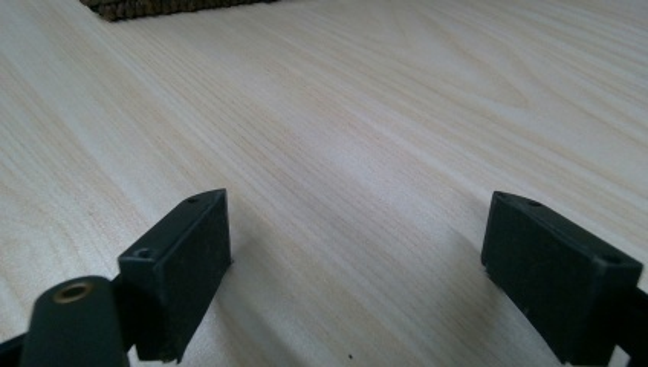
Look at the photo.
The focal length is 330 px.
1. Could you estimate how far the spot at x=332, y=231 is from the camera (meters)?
~0.107 meters
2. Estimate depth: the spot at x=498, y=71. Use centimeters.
~14.3 centimeters
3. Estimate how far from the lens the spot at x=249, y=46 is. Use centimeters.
~15.0 centimeters
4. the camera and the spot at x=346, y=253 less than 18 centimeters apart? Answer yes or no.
Yes
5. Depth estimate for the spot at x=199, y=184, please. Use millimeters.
~115 millimeters
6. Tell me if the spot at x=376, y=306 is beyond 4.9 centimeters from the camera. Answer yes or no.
Yes
